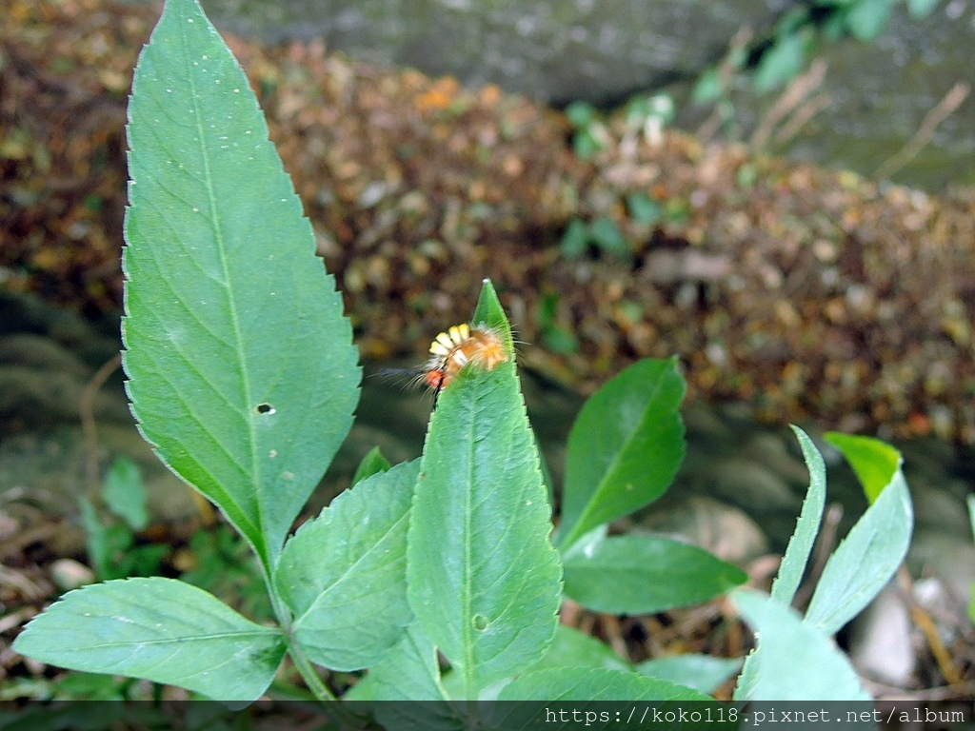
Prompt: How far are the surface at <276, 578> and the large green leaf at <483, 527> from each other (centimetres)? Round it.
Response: 5 centimetres

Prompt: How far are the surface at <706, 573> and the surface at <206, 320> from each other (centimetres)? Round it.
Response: 18 centimetres

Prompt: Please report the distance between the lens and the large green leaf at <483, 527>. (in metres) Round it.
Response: 0.21 metres

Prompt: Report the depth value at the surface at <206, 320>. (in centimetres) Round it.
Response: 23 centimetres

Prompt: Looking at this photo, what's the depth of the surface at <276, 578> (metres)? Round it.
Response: 0.23 metres

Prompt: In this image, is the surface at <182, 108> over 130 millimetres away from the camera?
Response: yes

